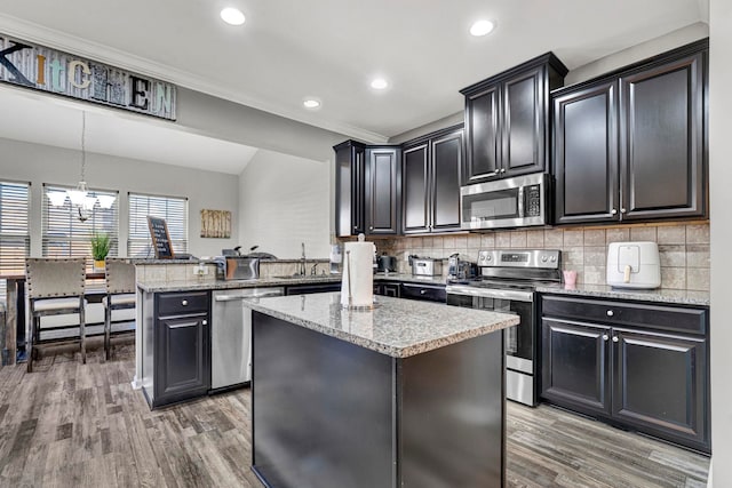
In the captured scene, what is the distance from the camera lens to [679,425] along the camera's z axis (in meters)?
2.03

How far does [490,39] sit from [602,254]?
1.82 m

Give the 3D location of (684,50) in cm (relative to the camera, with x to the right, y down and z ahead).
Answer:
(193, -117, 217)

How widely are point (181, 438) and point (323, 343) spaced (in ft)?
4.85

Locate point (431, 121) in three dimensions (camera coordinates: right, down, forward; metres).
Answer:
(0.75, -1.40, 4.10)

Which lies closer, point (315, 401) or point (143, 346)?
point (315, 401)

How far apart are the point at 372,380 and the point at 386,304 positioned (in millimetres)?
616

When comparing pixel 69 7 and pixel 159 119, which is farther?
pixel 159 119

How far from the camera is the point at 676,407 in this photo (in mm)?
2041

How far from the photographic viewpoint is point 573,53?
2664 mm

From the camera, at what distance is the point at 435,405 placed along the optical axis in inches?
46.9

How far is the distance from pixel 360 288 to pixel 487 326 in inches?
24.1

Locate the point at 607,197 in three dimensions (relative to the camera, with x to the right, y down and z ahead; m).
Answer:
(1.68, -0.33, 2.49)

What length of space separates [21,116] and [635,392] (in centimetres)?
687

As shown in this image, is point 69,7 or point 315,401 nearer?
point 315,401

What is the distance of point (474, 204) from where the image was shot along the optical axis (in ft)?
10.6

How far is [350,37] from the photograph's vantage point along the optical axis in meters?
2.46

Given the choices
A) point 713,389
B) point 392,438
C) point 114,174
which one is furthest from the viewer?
point 114,174

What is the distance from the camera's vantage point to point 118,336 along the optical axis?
5012mm

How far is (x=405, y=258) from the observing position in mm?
4543

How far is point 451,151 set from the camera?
3.61m

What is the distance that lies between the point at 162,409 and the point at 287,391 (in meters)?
1.59

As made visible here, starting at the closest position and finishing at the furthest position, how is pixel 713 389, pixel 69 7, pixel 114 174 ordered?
pixel 713 389 → pixel 69 7 → pixel 114 174
